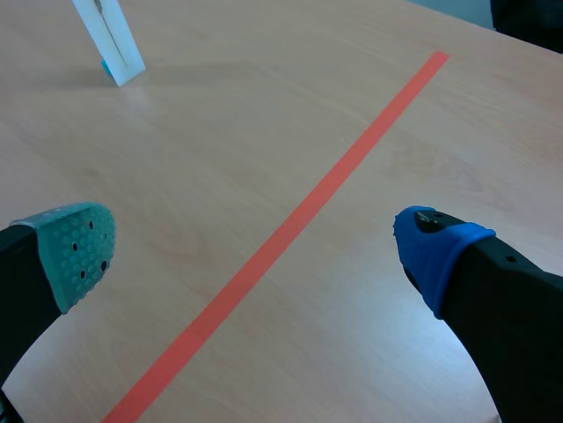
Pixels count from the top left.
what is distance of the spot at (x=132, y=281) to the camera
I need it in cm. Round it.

31 cm

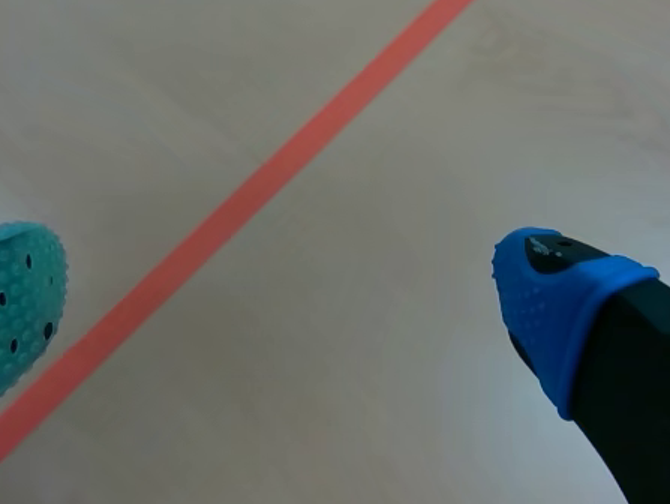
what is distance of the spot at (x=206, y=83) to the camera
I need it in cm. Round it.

37 cm

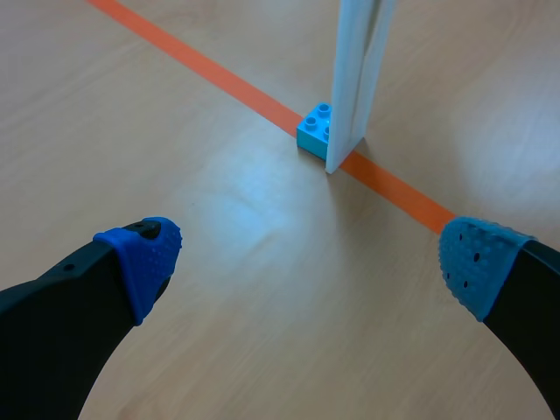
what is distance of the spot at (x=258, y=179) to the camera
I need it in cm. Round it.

24 cm

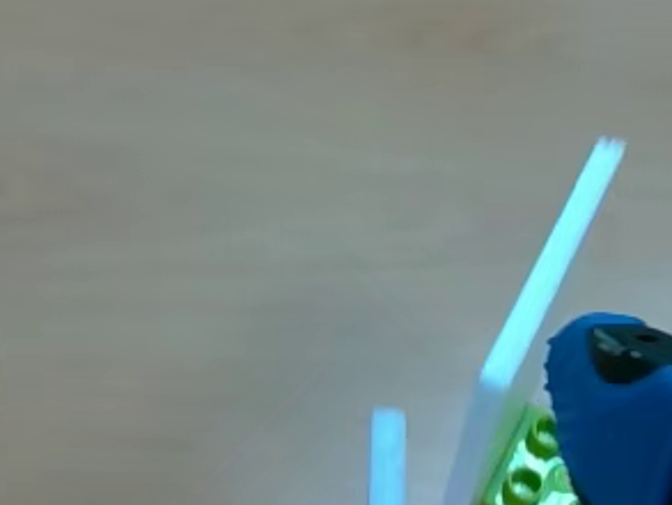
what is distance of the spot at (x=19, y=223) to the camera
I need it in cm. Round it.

31 cm

